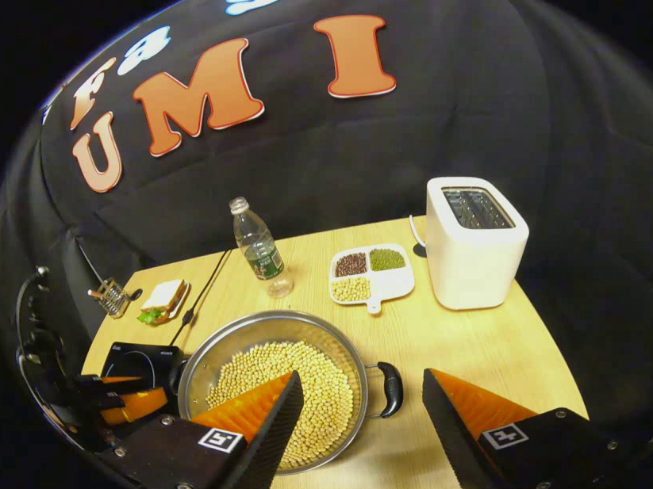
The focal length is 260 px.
The camera sees the point at 327,113 at a depth of 60 cm.
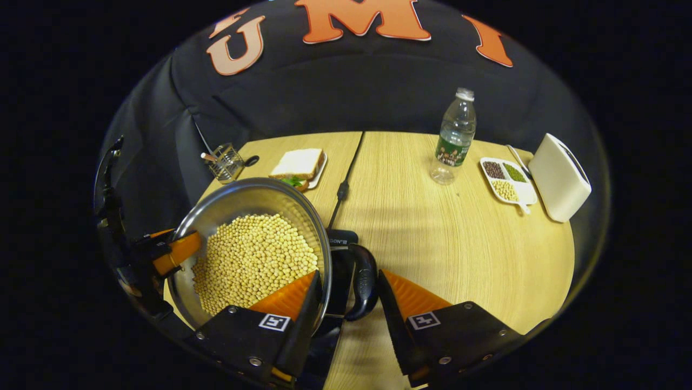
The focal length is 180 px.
The camera sees the point at 213,131 at a depth of 59 cm.
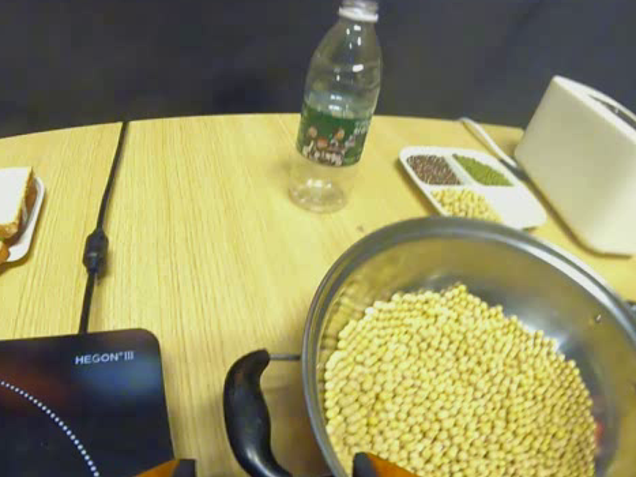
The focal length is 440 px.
The camera sees the point at 602,412 at a depth of 24 cm.
